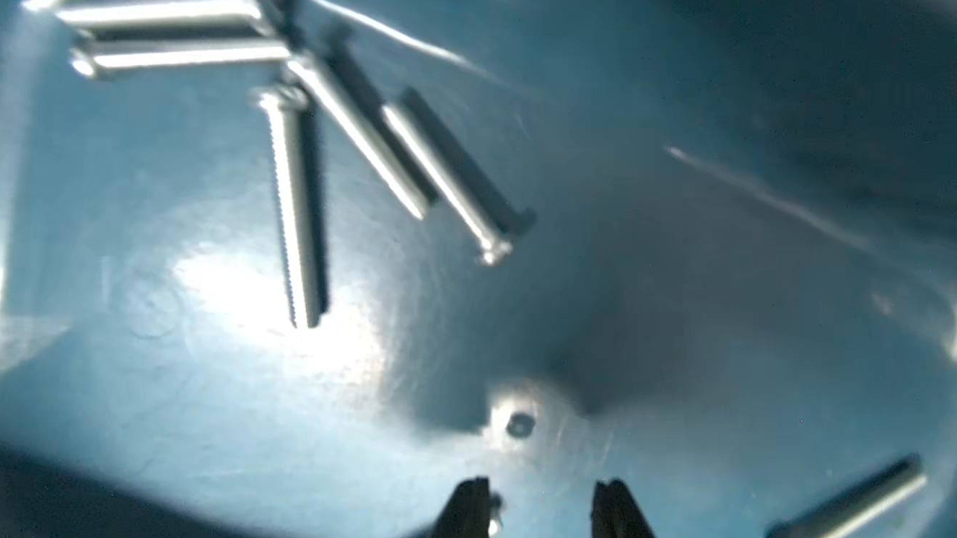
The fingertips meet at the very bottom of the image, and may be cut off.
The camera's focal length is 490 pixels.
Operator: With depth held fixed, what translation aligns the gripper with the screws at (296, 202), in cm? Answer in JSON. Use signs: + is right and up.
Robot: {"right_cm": -5, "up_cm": 5}
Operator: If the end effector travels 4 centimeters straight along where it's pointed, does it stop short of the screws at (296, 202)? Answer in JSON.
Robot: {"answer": false}
